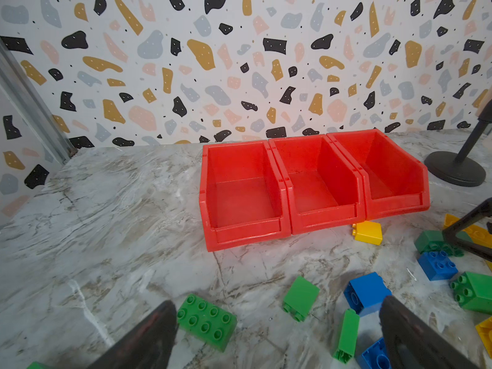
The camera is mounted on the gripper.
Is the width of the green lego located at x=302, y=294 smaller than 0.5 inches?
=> No
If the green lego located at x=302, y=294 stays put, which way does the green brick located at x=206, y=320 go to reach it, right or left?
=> Right
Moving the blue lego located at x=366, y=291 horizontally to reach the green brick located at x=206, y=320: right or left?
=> Left
